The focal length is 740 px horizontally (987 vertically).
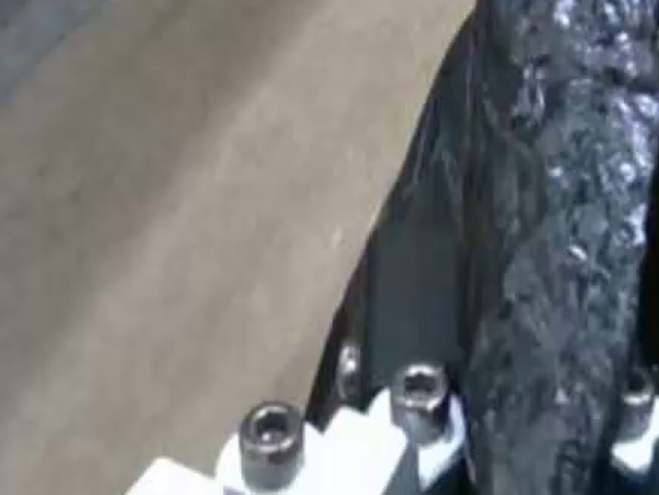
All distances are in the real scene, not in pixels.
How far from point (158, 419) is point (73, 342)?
0.069 metres

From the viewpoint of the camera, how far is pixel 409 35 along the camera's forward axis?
601 mm

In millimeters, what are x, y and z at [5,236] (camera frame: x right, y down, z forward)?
(-211, -6, 510)

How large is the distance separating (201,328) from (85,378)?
0.071 metres

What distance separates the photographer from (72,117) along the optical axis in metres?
0.555

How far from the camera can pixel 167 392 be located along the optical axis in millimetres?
465

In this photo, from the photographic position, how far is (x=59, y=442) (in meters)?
0.451

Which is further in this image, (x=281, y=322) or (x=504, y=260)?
(x=281, y=322)

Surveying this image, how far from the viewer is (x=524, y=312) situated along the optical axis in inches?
3.82

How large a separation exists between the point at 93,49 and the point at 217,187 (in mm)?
142

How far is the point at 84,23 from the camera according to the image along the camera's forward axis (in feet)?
1.947

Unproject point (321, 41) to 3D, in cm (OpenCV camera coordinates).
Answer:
(-0.4, -12.4, 59.6)

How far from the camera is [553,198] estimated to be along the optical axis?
9.9cm

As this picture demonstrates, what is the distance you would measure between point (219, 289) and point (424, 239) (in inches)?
15.09

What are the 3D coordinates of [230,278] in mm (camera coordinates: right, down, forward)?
(-63, 15, 499)

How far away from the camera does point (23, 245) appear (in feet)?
1.669

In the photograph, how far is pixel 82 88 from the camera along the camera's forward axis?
56.8 centimetres

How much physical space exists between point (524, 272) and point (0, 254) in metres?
0.470

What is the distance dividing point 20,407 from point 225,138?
191 mm
